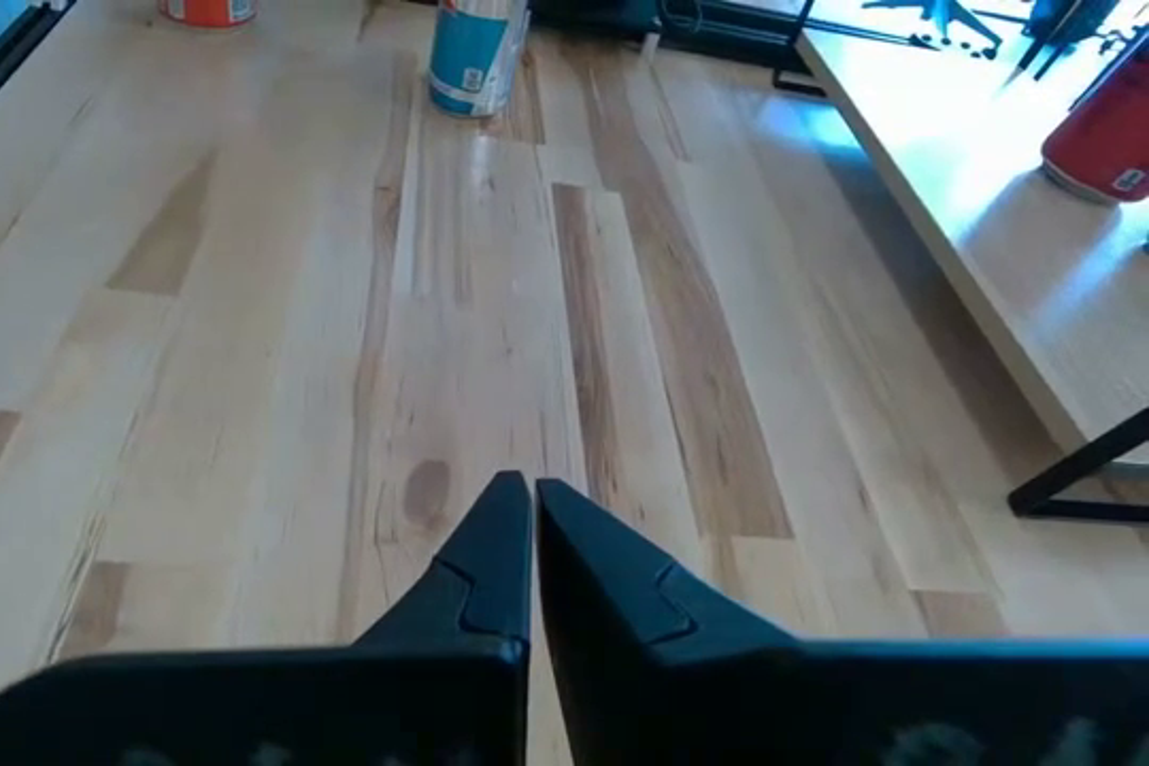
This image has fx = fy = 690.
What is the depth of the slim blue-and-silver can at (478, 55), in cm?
42.2
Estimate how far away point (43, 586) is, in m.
0.221
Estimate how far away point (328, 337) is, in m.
0.310
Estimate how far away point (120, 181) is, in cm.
35.0
